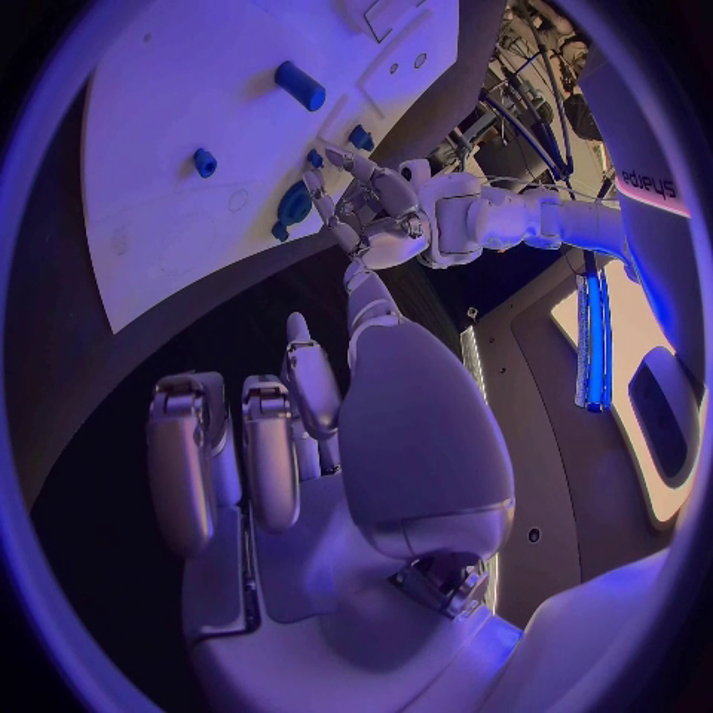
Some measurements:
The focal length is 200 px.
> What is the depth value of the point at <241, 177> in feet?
The point at <241, 177> sits about 0.5ft away.
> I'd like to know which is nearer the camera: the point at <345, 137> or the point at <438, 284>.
The point at <345, 137> is the nearer one.
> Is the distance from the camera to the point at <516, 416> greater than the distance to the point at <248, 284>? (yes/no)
yes
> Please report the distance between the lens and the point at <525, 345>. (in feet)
It's about 6.1ft away.
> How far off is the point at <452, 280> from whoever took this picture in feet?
About 8.4ft.
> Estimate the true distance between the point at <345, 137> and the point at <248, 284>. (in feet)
0.9ft
